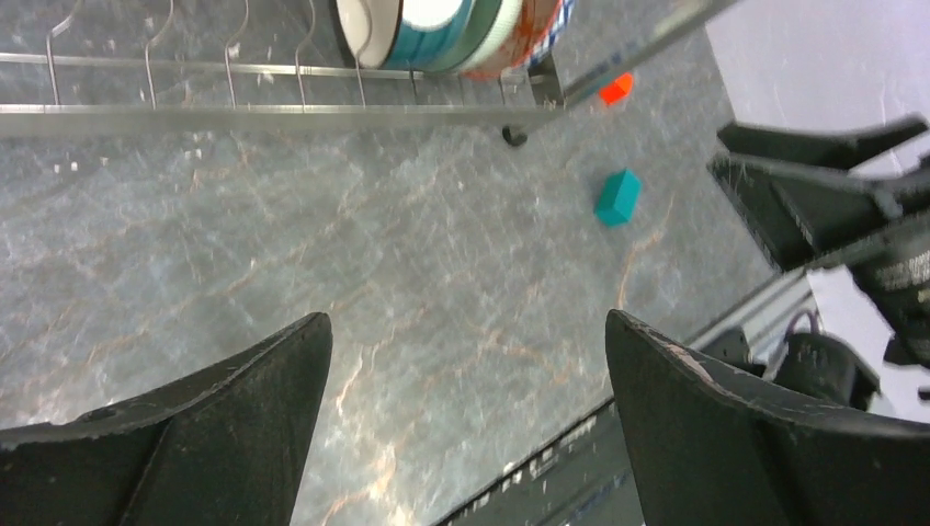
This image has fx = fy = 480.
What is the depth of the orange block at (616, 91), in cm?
46.7
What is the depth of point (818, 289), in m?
0.666
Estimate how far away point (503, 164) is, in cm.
41.3
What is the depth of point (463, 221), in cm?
38.2
